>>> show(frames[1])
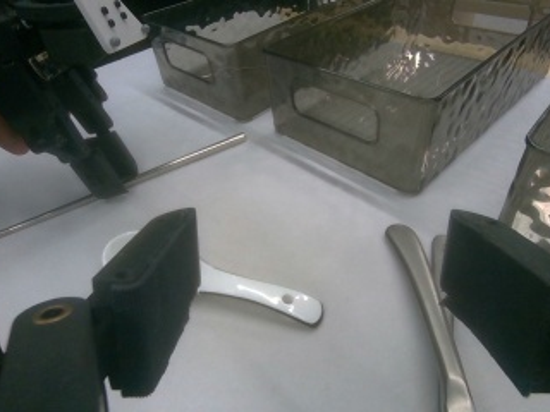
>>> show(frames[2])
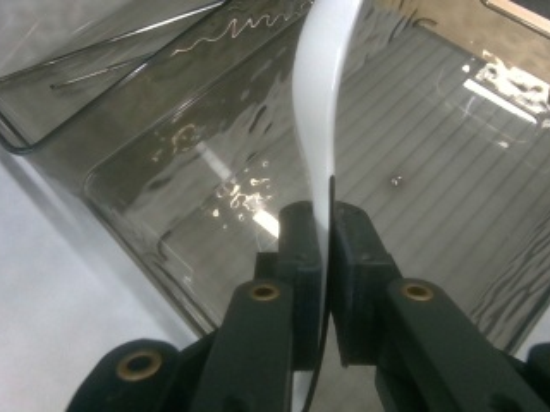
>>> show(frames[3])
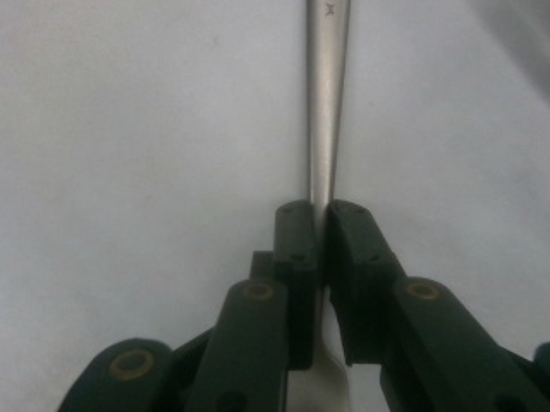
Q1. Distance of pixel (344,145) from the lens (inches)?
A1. It's 4.2 inches away.

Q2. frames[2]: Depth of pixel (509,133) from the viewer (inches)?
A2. I'd estimate 9.1 inches.

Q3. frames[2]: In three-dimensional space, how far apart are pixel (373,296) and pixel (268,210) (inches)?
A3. About 6.0 inches.

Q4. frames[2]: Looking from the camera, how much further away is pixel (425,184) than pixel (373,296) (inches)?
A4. It's 5.9 inches farther away.

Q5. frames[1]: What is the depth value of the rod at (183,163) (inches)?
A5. About 12.9 inches.

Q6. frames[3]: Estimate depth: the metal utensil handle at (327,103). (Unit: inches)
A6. That's 4.0 inches.

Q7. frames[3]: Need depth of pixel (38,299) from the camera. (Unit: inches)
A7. 4.7 inches from the camera.

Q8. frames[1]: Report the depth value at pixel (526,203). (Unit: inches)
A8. Close to 7.6 inches.

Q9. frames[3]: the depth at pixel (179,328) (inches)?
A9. I'd say 4.6 inches.

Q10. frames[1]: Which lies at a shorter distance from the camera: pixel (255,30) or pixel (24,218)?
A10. Pixel (24,218), it seems.

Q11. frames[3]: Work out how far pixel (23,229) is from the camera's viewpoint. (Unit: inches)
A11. The depth is 4.6 inches.

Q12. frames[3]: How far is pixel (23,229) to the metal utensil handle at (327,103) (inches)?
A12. 3.9 inches

